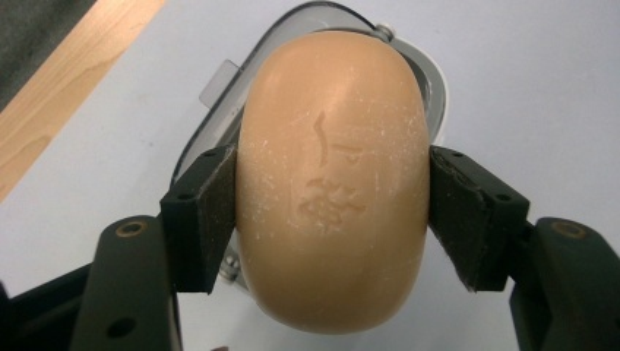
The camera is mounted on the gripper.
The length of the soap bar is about 9 centimeters.
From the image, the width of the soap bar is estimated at 6 centimeters.
